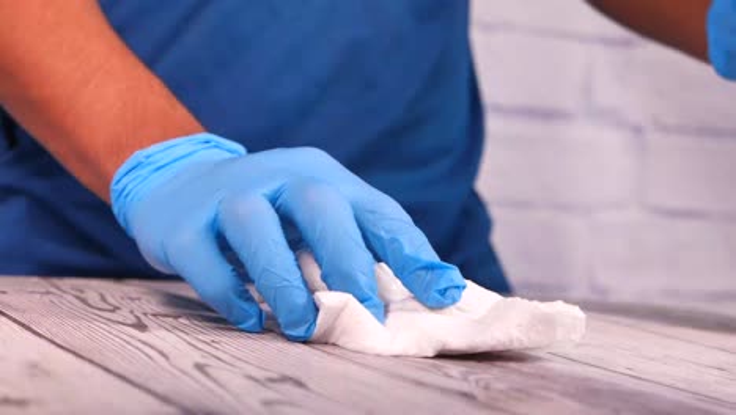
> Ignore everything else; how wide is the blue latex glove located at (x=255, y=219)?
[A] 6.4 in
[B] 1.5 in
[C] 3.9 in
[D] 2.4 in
[C]
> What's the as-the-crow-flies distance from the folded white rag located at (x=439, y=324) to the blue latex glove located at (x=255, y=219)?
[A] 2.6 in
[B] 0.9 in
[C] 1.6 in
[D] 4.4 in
[D]
